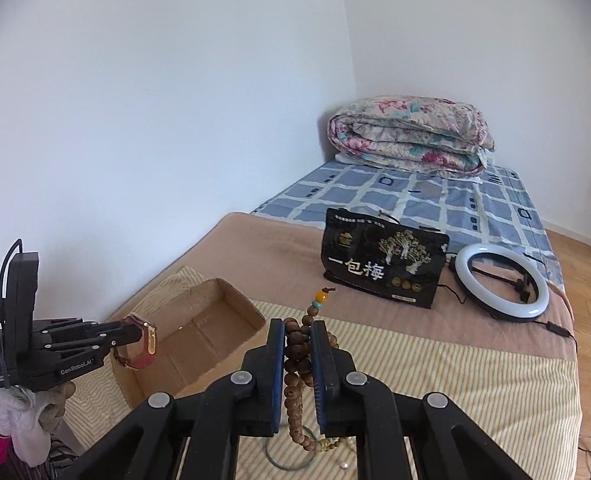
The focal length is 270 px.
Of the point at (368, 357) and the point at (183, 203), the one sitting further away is the point at (183, 203).
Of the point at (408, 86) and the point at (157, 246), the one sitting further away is the point at (408, 86).
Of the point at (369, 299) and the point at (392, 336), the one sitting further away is the point at (369, 299).
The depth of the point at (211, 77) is 62 cm.
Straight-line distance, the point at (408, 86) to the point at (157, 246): 147 cm.
